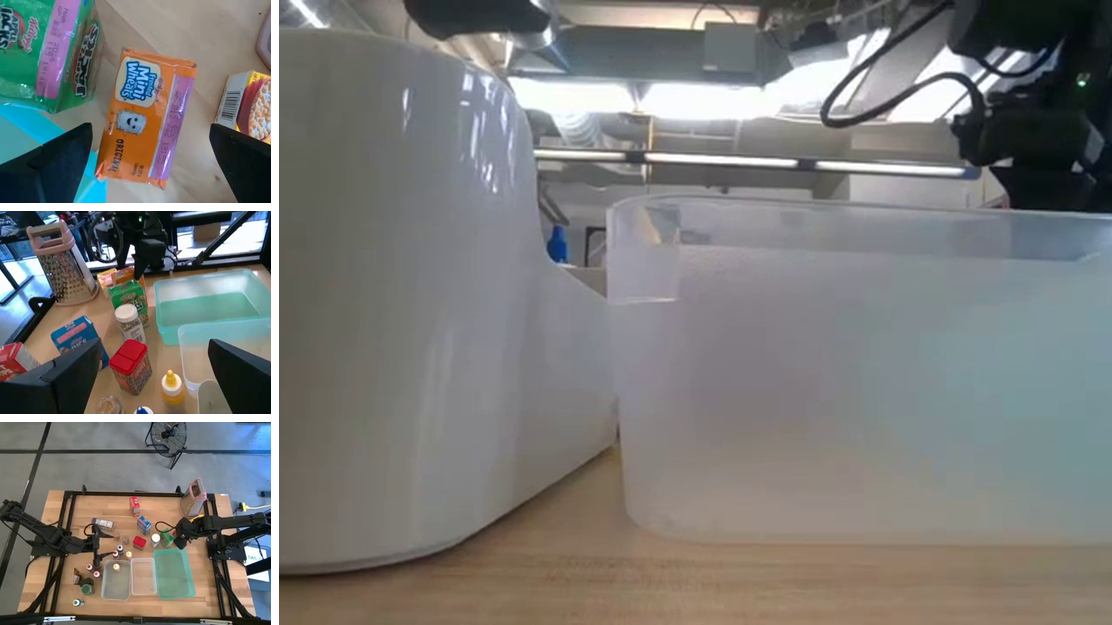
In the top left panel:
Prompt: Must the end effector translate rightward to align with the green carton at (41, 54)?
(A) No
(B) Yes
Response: A

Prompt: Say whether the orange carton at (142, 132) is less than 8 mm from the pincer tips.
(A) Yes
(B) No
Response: B

